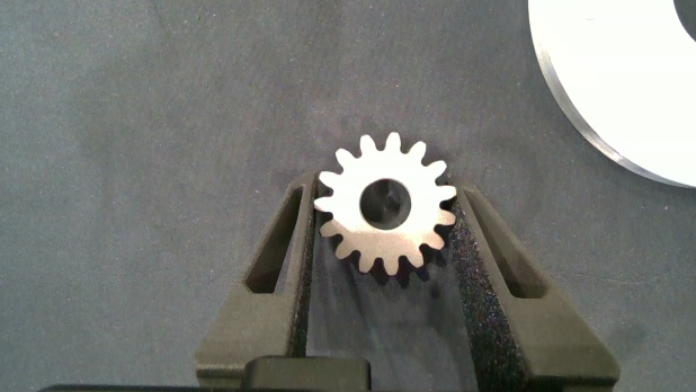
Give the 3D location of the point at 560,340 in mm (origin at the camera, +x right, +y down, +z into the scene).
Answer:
(40, 27, 68)

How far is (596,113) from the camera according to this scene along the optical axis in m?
0.125

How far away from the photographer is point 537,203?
0.135 metres

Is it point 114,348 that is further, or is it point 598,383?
point 114,348

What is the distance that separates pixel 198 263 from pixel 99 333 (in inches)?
1.81

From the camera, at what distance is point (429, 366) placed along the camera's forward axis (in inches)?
5.42

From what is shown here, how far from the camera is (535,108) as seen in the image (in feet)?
0.436

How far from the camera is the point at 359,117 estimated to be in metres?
0.131

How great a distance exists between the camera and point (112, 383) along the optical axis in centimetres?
13.6

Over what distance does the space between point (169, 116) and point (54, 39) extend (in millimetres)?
48

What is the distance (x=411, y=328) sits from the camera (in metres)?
0.136

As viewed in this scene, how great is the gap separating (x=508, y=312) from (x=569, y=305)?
0.013 m

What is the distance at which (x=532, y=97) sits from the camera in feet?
0.435

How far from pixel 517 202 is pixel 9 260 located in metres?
0.188

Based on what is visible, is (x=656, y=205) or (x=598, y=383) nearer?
(x=598, y=383)

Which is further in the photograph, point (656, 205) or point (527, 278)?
point (656, 205)

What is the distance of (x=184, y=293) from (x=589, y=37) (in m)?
0.169

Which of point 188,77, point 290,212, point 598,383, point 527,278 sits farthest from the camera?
point 188,77

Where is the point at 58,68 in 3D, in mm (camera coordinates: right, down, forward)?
(-103, -46, 129)

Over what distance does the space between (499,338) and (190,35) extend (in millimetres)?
135

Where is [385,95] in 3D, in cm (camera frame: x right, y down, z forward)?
(1.4, -3.6, 13.1)

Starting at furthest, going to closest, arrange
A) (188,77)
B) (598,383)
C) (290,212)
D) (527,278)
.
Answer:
(188,77) → (290,212) → (527,278) → (598,383)

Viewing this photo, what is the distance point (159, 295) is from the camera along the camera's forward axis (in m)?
0.134
